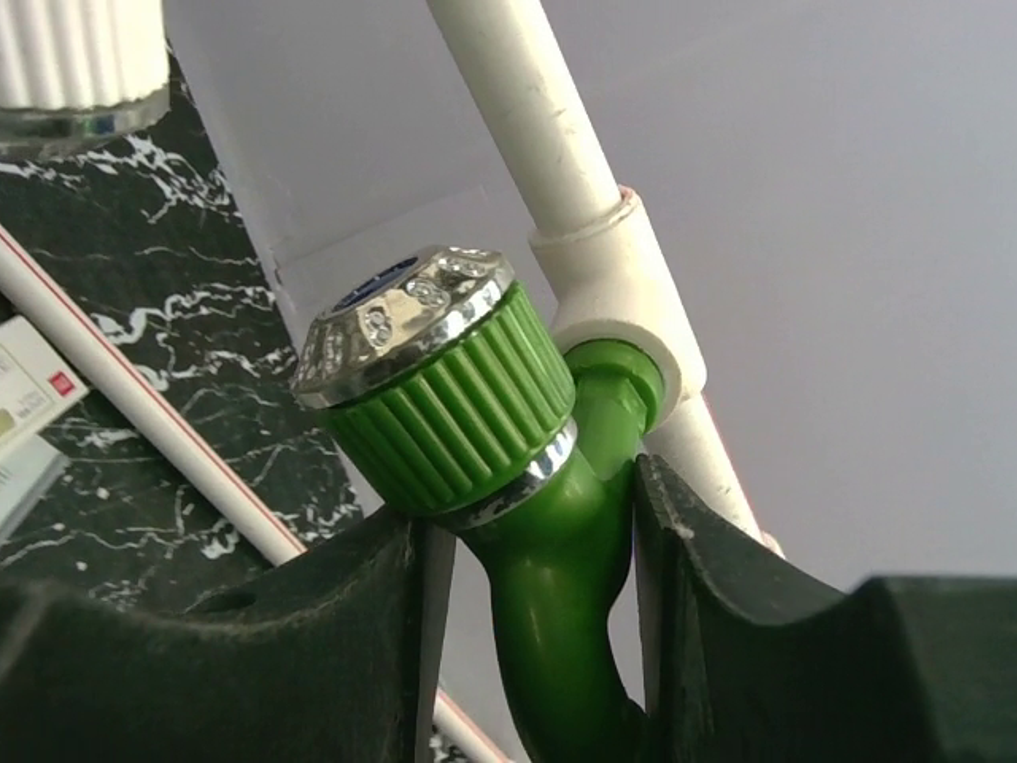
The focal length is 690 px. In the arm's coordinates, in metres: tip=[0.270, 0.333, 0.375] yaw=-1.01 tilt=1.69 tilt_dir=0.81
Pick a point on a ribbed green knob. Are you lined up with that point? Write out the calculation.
Ribbed green knob: at (433, 374)
Spot straight below the gripper: (545, 470)
Offset right in the image ≈ -0.048 m
Offset up in the image ≈ -0.036 m, after correcting for the viewing angle (in raw pixels, the point is above the landing spot)
Image right, in the arm's axes = (cos(yaw), sin(yaw)) = (cos(-1.01), sin(-1.01)) = (0.532, -0.847)
Image up, in the arm's axes = (-sin(yaw), cos(yaw)) = (0.847, 0.532)
Move = offset right · image right + offset up · image up = -0.048 · (0.532, -0.847) + (-0.036) · (0.847, 0.532) = (-0.056, 0.022) m
Target = tip + move = (0.270, 0.333) + (-0.056, 0.022) = (0.214, 0.355) m
Distance to move = √((-0.056)² + 0.022²) = 0.060 m
Lined up (within 0.02 m)? 0.060 ≥ 0.02, so no
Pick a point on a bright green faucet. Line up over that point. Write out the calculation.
Bright green faucet: at (488, 428)
Spot straight below the gripper: (545, 470)
Offset right in the image ≈ -0.038 m
Offset up in the image ≈ -0.035 m, after correcting for the viewing angle (in raw pixels, the point is above the landing spot)
Image right, in the arm's axes = (cos(yaw), sin(yaw)) = (cos(-1.01), sin(-1.01)) = (0.532, -0.847)
Image up, in the arm's axes = (-sin(yaw), cos(yaw)) = (0.847, 0.532)
Move = offset right · image right + offset up · image up = -0.038 · (0.532, -0.847) + (-0.035) · (0.847, 0.532) = (-0.050, 0.014) m
Target = tip + move = (0.270, 0.333) + (-0.050, 0.014) = (0.220, 0.347) m
Distance to move = √((-0.050)² + 0.014²) = 0.052 m
Lined up already (within 0.02 m)? 0.052 ≥ 0.02, so no
